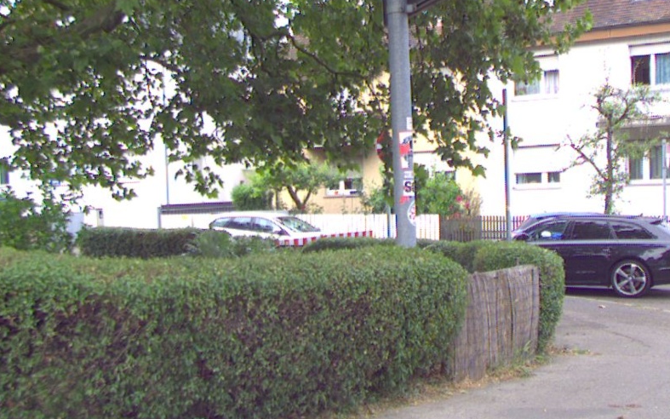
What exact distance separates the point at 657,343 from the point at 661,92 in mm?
18040

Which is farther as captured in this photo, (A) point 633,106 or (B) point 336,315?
(A) point 633,106

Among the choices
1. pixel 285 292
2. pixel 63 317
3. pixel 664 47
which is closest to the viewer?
pixel 63 317

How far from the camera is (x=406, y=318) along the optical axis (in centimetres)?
578

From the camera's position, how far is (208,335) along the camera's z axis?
15.1ft

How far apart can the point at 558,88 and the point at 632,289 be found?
14069 mm

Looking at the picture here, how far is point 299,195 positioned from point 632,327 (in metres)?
23.2

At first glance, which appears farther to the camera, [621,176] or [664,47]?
[664,47]

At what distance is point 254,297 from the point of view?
15.8ft

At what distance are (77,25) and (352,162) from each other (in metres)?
4.10

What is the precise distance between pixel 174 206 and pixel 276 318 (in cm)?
2751

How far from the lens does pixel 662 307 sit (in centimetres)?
1224

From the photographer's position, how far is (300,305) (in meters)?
5.12

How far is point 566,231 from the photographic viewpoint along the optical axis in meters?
15.8

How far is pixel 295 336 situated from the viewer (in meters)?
5.08

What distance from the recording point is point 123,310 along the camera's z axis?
438 cm

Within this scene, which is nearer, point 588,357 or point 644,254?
point 588,357

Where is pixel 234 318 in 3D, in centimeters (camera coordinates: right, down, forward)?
(-57, 59, 479)

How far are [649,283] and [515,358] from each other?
867 cm

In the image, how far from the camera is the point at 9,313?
12.6ft

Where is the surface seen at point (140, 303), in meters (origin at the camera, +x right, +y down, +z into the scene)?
(-0.99, 0.46, 4.27)

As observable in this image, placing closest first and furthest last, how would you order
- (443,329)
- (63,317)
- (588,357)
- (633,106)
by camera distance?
(63,317), (443,329), (588,357), (633,106)

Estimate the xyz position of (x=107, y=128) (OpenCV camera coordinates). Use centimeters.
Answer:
(-333, -114, 1239)
